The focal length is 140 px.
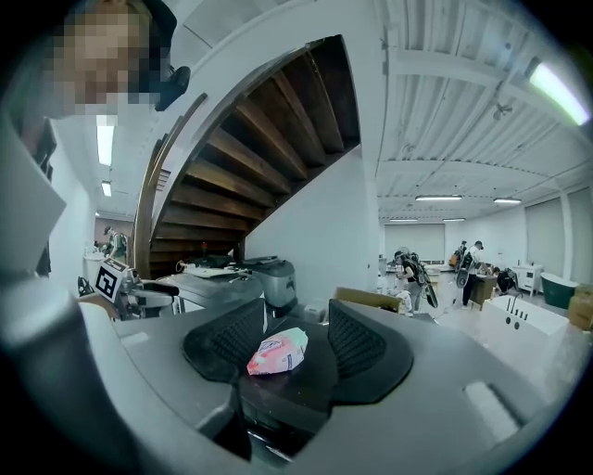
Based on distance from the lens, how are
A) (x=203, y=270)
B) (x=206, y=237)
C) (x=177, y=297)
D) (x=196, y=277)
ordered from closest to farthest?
(x=177, y=297)
(x=196, y=277)
(x=203, y=270)
(x=206, y=237)

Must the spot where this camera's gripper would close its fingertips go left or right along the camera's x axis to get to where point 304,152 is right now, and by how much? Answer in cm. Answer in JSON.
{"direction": "right", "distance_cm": 8.5}

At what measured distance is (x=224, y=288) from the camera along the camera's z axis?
2.180 ft

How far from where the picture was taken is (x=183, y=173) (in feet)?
2.512

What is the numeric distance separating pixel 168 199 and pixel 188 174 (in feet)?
0.907

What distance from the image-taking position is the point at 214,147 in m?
0.762

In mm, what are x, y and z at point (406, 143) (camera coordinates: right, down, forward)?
(1414, -1147, 1353)

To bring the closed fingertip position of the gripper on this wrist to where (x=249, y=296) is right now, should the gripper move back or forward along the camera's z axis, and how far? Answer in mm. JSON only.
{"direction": "forward", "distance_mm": 647}

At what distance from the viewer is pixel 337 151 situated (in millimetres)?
1500

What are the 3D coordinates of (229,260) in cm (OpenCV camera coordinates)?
(-91.8, 38.3, 178.0)

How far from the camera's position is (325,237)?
159.5 centimetres

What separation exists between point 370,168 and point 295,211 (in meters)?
1.216

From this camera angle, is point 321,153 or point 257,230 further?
point 257,230

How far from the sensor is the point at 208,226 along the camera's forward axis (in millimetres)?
1444

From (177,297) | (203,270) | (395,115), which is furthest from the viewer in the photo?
(395,115)

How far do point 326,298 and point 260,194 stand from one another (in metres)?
1.439

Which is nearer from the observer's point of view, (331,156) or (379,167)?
(331,156)

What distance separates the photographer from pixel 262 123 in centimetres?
82.8

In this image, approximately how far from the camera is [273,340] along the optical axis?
1.489ft

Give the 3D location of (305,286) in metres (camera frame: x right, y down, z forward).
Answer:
(0.105, 0.670, 1.667)

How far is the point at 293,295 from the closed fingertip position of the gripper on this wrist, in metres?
1.502

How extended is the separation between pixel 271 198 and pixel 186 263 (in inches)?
51.71

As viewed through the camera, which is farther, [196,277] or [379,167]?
[379,167]

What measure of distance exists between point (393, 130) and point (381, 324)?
1965 millimetres

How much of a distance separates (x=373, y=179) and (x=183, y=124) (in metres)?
2.379

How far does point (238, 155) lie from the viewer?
933 mm

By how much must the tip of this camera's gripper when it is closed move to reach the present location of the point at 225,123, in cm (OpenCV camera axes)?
(-47.3, -78.3, 63.9)
